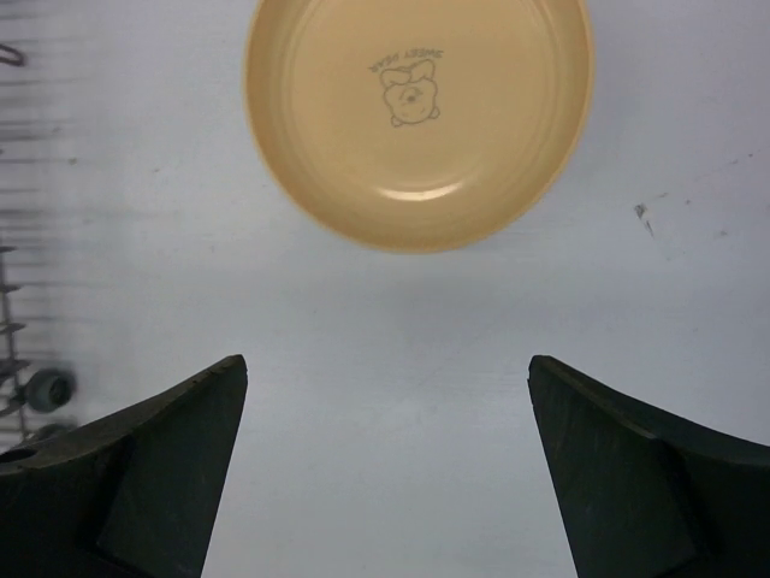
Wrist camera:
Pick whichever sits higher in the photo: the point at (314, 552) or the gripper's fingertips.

the gripper's fingertips

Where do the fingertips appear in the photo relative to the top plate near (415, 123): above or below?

below

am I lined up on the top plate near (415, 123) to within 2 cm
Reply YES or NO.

NO

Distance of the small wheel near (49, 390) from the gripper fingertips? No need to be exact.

35 cm

